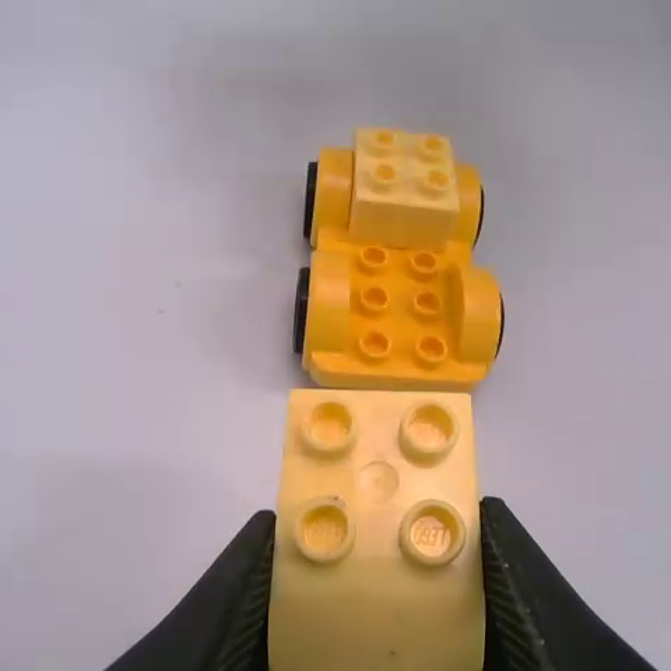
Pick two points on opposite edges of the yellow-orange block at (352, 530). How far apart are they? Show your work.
Physical size ~ 3.1 cm
Endpoints: (276, 530), (478, 530)
Size in the image = 478 - 276 = 202 px
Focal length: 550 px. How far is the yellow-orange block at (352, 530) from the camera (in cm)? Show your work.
Distance from the camera = focal length * physical size / size in the image = 550 * 3.1 / 202 = 8.4 cm
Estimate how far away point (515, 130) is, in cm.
25.7
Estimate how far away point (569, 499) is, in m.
0.163
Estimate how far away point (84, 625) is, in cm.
12.7
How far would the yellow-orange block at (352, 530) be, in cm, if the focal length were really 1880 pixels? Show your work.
Distance from the camera = focal length * physical size / size in the image = 1880 * 3.1 / 202 = 28.9 cm
